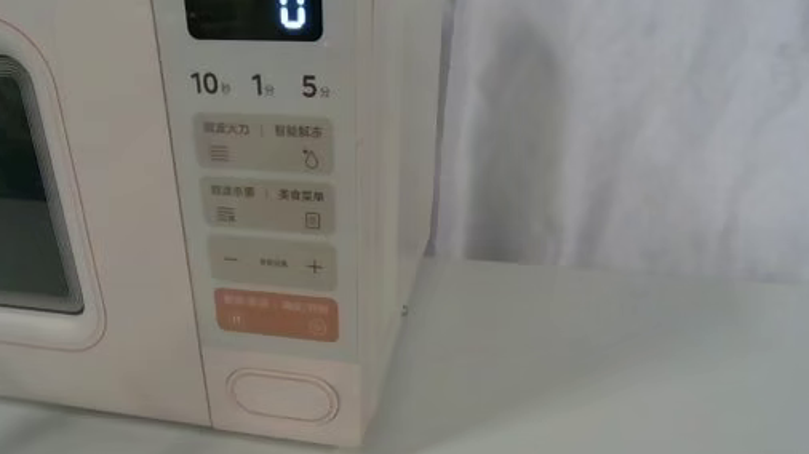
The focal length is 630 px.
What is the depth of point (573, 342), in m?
0.44
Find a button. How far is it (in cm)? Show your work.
Location: (266, 394)
Edges: (228, 388), (337, 402)
Apparent size = √((337 - 228)² + (402 - 388)²) = 110 px
Actual size ≈ 5.7 cm
Distance = focal length × actual size / apparent size = 630 × 5.7 / 110 = 32.6 cm
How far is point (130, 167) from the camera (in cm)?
27.2
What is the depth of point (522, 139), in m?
0.58
